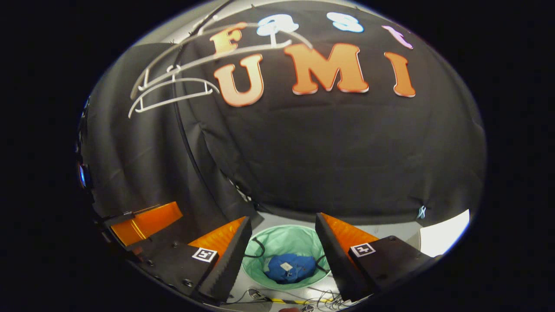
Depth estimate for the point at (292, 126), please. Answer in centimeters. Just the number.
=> 71.6
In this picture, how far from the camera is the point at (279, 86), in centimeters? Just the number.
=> 60.8
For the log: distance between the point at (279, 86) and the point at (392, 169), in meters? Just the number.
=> 0.824
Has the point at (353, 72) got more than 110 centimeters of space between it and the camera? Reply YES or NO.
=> NO.
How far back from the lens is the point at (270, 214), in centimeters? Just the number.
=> 131.8
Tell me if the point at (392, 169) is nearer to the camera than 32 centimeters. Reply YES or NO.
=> NO.
